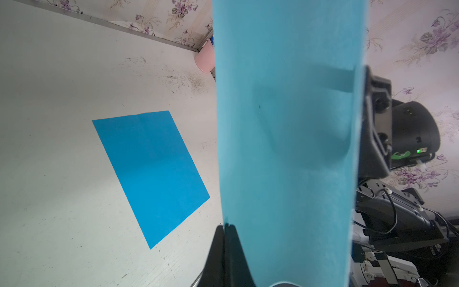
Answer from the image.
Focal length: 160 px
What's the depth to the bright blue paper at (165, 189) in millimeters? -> 423 mm
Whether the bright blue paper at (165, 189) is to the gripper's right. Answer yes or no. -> No
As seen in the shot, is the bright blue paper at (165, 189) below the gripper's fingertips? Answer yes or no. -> No
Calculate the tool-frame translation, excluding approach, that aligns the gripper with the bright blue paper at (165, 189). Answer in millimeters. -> Left 162 mm and down 209 mm
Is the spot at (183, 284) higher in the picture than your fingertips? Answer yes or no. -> No
